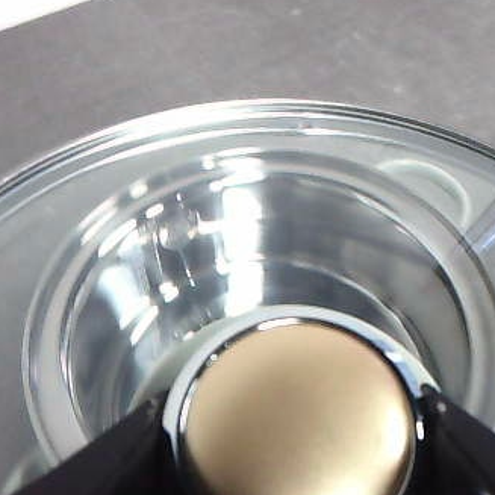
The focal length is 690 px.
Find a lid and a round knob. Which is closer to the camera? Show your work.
Lid: pixel (61, 303), depth ≈ 34.8 cm
Round knob: pixel (300, 427), depth ≈ 10.8 cm
Compare the depths: 10.8 < 34.8
Closer: round knob
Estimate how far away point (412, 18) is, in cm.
71.6
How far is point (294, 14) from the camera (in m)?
0.717
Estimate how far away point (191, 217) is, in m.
0.337
